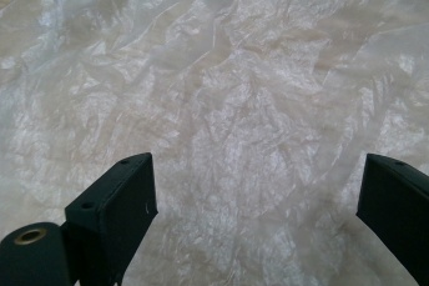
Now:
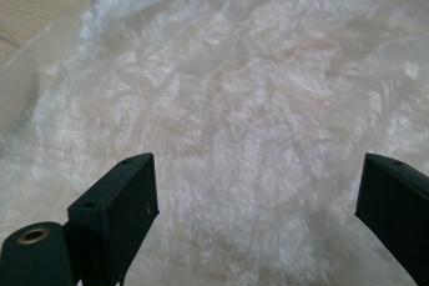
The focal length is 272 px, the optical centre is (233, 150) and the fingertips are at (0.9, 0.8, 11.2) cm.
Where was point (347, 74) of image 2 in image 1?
[337, 68]
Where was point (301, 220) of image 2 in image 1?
[286, 233]
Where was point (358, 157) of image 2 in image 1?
[349, 161]
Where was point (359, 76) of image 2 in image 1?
[351, 71]
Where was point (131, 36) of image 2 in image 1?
[99, 24]
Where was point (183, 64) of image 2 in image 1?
[159, 56]
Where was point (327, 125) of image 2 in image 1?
[315, 125]
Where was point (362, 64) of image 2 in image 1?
[353, 57]
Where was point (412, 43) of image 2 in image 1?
[407, 33]
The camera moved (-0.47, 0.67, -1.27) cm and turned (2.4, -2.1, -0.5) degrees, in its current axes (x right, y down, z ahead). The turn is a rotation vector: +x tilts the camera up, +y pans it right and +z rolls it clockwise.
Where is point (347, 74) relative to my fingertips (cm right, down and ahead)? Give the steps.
In image 1: (337, 68)
Lens distortion: small
With the camera's turn undone = (337, 68) rotated by (-2.4, 2.1, 0.5) degrees = (348, 80)
Parallax in y = 80 - 74 = 6 px, too small to triangulate
Estimated depth ≈ 15.4 cm
Right of the camera = (x - centre x) × depth / focal length = (347 - 233) × 15.4 / 272 = 6.5 cm
Down from the camera = (y - centre y) × depth / focal length = (74 - 150) × 15.4 / 272 = -4.3 cm
Offset = (right, down, depth) - fingertips = (6.5, -4.3, 15.4) - (0.9, 0.8, 11.2) = (5.6, -5.1, 4.2) cm
Between the fingers? no
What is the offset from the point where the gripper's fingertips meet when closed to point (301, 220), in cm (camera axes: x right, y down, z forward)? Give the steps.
In image 1: (286, 233)
Lens distortion: small
With the camera's turn undone = (286, 233) rotated by (-2.4, 2.1, 0.5) degrees = (296, 247)
Parallax in y = 247 - 220 = 27 px
Pixels from centre = 247 - 150 = 97 px
Depth = (focal length × move down - pixels from centre × move ahead) / parallax = (272 × 0.67 - 97 × (-1.27)) / 27 = (182.24 - (-123.19)) / 27 = 305.43 / 27 = 11.3 cm
Right of the camera = (x - centre x) × depth / focal length = (301 - 233) × 11.3 / 272 = 2.8 cm
Down from the camera = (y - centre y) × depth / focal length = (220 - 150) × 11.3 / 272 = 2.9 cm
Offset = (right, down, depth) - fingertips = (2.8, 2.9, 11.3) - (0.9, 0.8, 11.2) = (1.9, 2.1, 0.1) cm
Between the fingers? no
